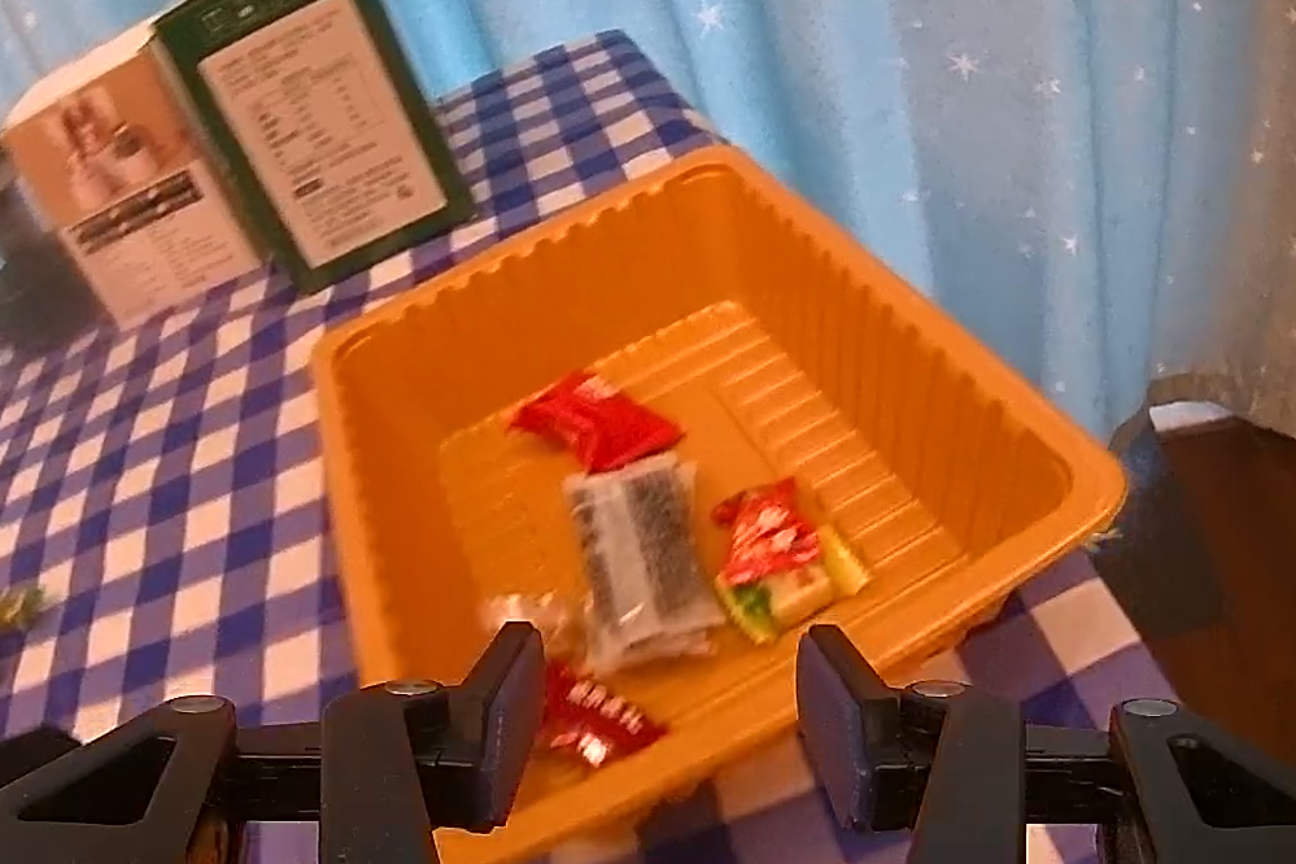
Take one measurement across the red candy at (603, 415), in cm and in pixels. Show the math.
Actual span ≈ 3.3 cm
Edges: (578, 458), (619, 389)
Span in the image = sqrt((619 - 578)^2 + (458 - 389)^2) = 80 px
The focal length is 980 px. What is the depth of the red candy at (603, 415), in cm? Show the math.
Distance from the camera = focal length * actual span / span in the image = 980 * 3.3 / 80 = 40.4 cm
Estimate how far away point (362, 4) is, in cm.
48.9
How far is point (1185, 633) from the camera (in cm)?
102.9
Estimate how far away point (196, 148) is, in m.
0.580
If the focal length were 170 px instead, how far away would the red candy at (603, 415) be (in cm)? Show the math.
Distance from the camera = focal length * actual span / span in the image = 170 * 3.3 / 80 = 7.0 cm
